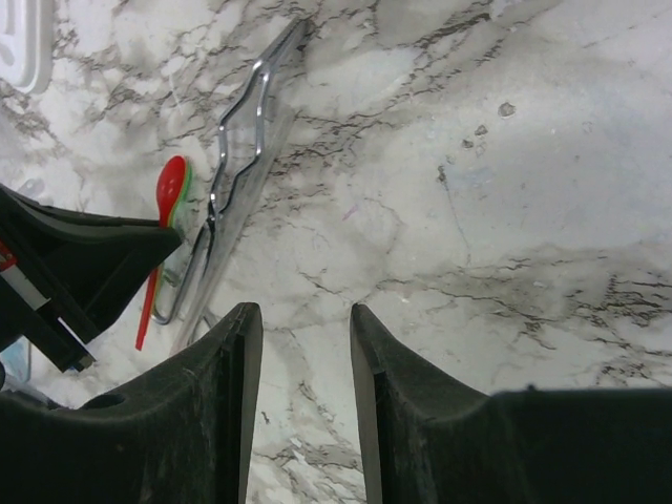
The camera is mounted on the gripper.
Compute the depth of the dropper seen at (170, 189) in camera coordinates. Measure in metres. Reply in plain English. Along the camera's viewing axis, the dropper seen at (170, 189) is 0.287 meters out.
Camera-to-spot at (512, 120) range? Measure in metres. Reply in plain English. The camera depth at the spot at (512, 120) is 0.175 meters.
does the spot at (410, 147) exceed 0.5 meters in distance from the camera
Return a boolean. false
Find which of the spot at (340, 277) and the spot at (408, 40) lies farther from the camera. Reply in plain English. Of the spot at (340, 277) and the spot at (408, 40), the one sitting further away is the spot at (340, 277).
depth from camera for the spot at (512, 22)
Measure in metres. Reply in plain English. From where the picture was taken, the spot at (512, 22) is about 0.168 meters away.
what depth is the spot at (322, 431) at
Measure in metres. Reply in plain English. The photo places the spot at (322, 431) at a depth of 0.269 meters.
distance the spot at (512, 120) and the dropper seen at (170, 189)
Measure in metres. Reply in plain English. The Euclidean distance from the spot at (512, 120) to the dropper seen at (170, 189) measures 0.206 meters.
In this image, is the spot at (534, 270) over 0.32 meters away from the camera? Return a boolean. false
